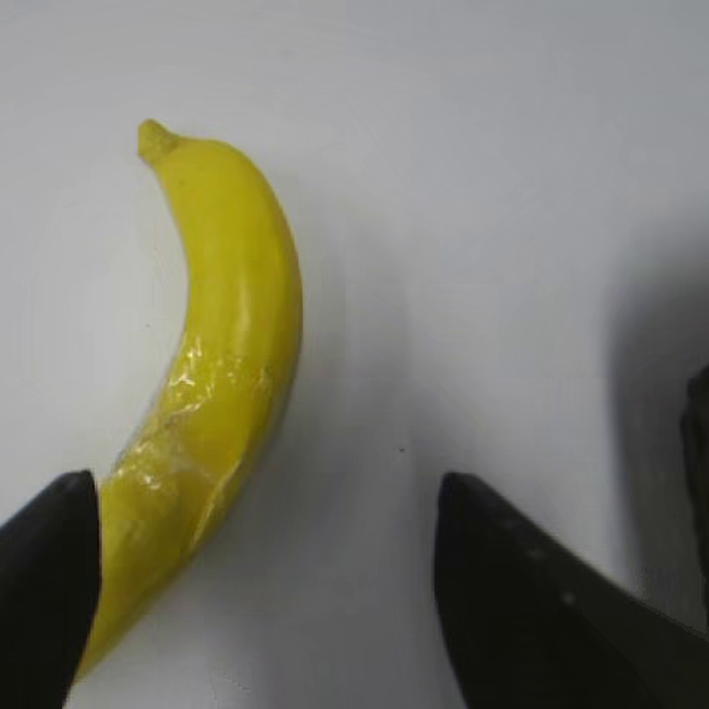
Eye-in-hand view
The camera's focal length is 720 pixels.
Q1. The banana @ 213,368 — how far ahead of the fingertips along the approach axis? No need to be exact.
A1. 0.08 m

